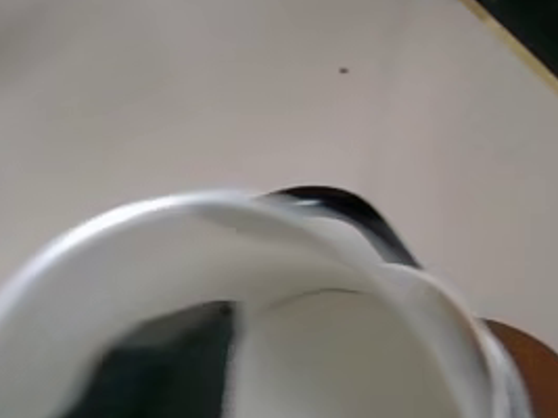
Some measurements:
Q1. what depth is the spot at pixel (266, 3) at
No need to be exact. Reply in plain English.
A1. The spot at pixel (266, 3) has a depth from the camera of 356 millimeters.

Q2. Depth to the spot at pixel (429, 59), please. No need to be exact. Reply in plain English.
A2. Seen from the camera, the spot at pixel (429, 59) lies at a depth of 316 millimeters.

Q3. From this vantage point, how far off is the spot at pixel (442, 21)? No need to be exact. Reply in plain English.
A3. The image puts the spot at pixel (442, 21) at a depth of 320 millimeters.

Q4. Estimate how far from the lens the spot at pixel (544, 161) is. No need to be exact. Reply in plain English.
A4. The distance between the lens and the spot at pixel (544, 161) is 282 millimeters.

Q5. Is the gap between the camera and the spot at pixel (550, 122) smaller than 120 millimeters?
A5. No

Q6. For this image, determine the depth of the spot at pixel (508, 164). No need to be exact. Reply in plain English.
A6. The distance between the lens and the spot at pixel (508, 164) is 286 millimeters.

